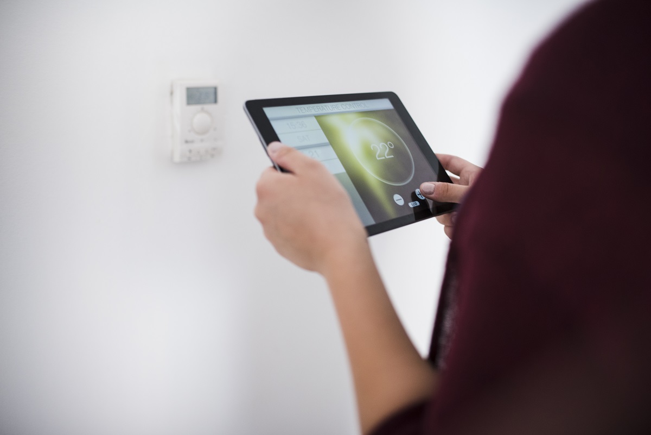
Q1. Checking: how far is the wall-mounted thermostat from my camera right now in inches?
A1. 36.6

Q2. Compared with the tablet, is pixel (598, 210) farther from the camera? Answer yes or no.
A2. no

Q3. Quick one: depth of pixel (28, 106) in inches?
A3. 32.3

Q4. What's the camera's distance to pixel (124, 192) in inches?
A4. 35.9

Q5. Estimate the distance from the camera to pixel (599, 250). In inches, please.
A5. 20.2

